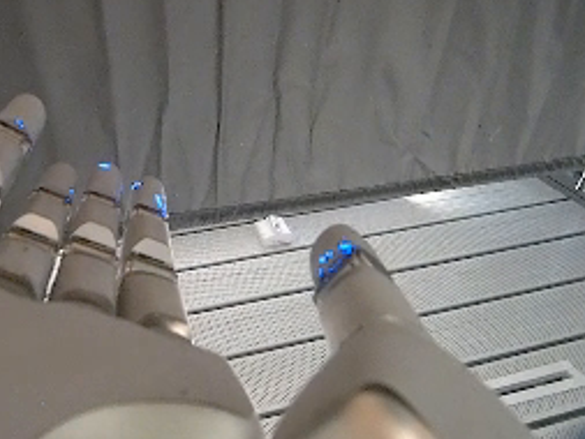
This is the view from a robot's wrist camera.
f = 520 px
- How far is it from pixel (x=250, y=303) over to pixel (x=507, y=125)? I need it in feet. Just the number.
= 3.3
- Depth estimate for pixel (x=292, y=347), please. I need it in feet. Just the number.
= 5.6
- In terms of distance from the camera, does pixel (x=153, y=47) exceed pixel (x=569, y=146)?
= nope
